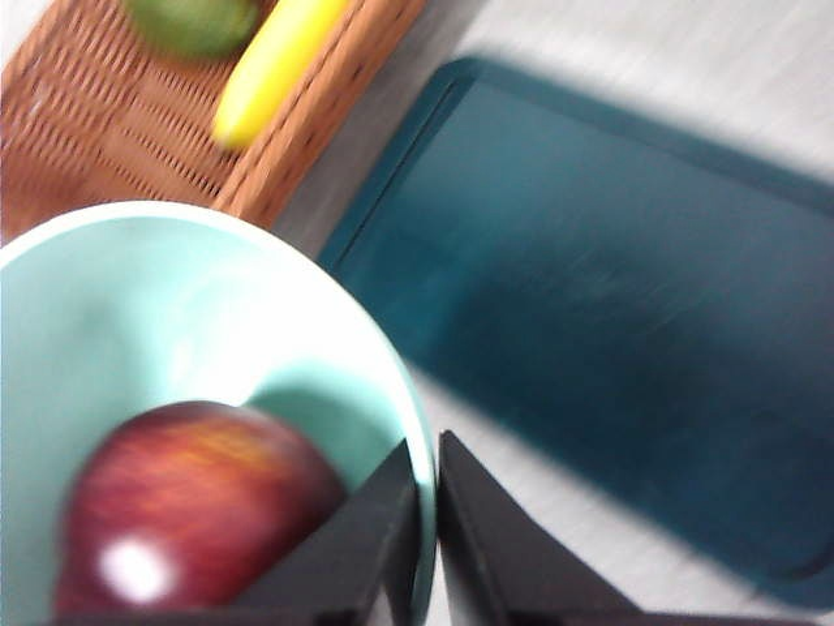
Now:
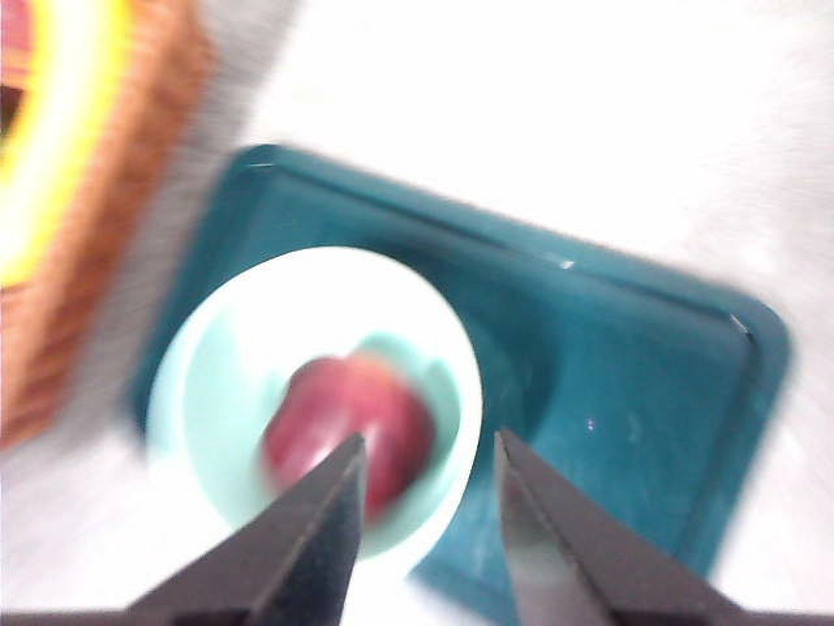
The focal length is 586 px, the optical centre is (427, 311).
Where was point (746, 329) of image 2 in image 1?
out of view
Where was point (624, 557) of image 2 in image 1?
on the gripper
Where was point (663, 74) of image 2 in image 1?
out of view
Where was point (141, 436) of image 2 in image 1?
hidden
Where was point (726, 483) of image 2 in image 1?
out of view
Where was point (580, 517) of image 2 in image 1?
on the gripper
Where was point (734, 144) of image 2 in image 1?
out of view
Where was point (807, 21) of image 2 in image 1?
out of view
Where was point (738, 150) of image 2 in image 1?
out of view
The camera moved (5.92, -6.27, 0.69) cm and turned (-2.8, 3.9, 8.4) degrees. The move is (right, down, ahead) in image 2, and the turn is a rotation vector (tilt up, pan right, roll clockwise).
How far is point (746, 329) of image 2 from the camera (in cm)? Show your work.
In image 1: out of view, so can't triangulate
Depth by eye ≈ 23.0 cm
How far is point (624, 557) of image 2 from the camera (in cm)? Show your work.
In image 1: it moves with the camera, so can't triangulate
Depth by eye ≈ 7.5 cm
